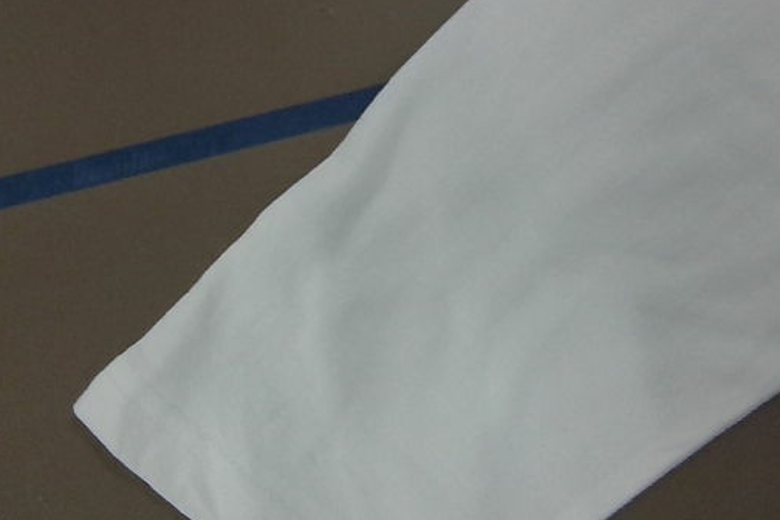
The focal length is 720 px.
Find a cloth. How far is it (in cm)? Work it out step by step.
Location: (545, 274)
Opposite edges: (386, 88), (725, 427)
Size in pixels = sqrt((725 - 386)^2 + (427 - 88)^2) = 479 px
True size: about 14.6 cm
Distance from the camera = focal length * true size / size in pixels = 720 * 14.6 / 479 = 21.9 cm
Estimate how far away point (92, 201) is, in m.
0.22
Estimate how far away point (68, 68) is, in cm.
23.0
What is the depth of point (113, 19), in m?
0.23
